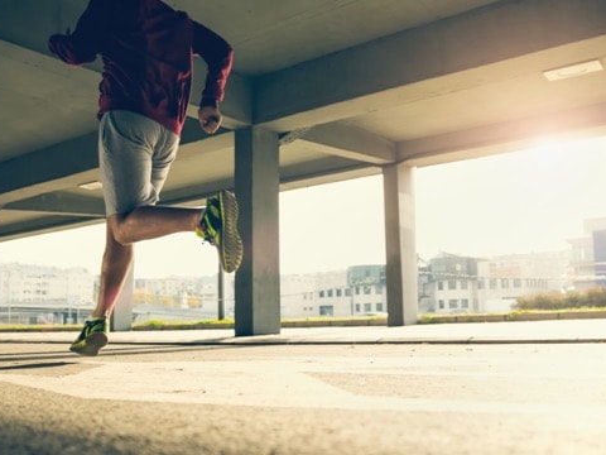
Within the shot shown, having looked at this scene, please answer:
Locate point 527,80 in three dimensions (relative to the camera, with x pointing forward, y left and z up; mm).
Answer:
(9991, -3514, 2306)

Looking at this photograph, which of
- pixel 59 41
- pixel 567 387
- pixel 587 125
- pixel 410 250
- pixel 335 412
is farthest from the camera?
pixel 410 250

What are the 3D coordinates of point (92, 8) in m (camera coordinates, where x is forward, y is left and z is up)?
(3.34, 1.08, 1.12)

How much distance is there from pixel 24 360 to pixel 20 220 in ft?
63.4

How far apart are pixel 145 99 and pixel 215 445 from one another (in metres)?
2.48

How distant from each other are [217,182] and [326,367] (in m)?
13.9

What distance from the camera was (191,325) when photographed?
19.6 meters

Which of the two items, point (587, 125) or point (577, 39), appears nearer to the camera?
point (577, 39)

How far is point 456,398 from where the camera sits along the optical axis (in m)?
1.98

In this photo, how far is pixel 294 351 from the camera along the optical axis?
17.2 ft

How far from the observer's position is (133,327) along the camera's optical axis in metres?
21.8

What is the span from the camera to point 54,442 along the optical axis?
53.2 inches

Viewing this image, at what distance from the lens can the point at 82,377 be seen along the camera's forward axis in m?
3.00

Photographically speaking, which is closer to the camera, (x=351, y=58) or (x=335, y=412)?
(x=335, y=412)

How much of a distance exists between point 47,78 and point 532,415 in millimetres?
9640

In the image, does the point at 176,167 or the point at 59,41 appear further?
the point at 176,167

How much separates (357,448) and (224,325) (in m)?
17.2

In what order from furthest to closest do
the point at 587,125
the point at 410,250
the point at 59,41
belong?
the point at 410,250 → the point at 587,125 → the point at 59,41

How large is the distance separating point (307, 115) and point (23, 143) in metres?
6.92

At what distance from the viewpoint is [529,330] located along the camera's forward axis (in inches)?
311

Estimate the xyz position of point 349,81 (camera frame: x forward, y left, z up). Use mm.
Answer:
(9162, -657, 2076)

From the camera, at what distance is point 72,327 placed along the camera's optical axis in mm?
24588

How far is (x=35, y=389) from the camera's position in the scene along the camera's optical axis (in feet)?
8.14
